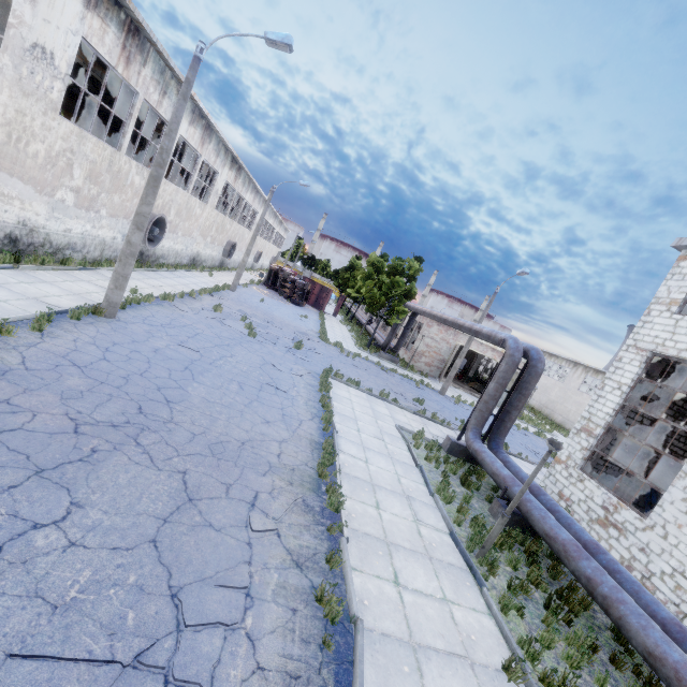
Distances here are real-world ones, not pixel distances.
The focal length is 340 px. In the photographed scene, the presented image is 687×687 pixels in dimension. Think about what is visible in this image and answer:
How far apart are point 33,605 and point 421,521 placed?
711cm

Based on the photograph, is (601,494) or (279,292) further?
(279,292)

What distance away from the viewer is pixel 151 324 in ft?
41.9

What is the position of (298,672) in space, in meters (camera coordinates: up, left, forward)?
(-3.92, 0.53, 4.09)

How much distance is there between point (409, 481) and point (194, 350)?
8.41m

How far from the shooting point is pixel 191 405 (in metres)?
8.68

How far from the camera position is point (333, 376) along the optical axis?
55.0 feet

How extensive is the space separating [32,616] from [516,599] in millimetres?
8151

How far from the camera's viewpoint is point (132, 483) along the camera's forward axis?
560 centimetres

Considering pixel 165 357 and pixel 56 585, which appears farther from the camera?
pixel 165 357

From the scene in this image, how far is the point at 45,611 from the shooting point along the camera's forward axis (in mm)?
3578

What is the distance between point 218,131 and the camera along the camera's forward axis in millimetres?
22781

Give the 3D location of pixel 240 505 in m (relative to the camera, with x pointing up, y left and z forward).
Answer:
(-2.92, 1.86, 6.22)

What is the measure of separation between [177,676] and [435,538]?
5.96 metres

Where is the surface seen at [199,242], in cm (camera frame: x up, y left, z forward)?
(861, 1225, 2914)

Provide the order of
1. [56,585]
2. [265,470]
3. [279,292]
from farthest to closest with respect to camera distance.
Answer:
1. [279,292]
2. [265,470]
3. [56,585]

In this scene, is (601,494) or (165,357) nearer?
(165,357)

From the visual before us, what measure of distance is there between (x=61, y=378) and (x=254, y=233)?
22.0 m

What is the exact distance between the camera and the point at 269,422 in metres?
9.69

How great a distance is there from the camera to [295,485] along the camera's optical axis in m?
7.48

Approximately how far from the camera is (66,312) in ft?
34.2

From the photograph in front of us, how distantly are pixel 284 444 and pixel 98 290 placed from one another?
10673mm

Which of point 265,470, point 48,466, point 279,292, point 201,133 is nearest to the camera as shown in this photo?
point 48,466
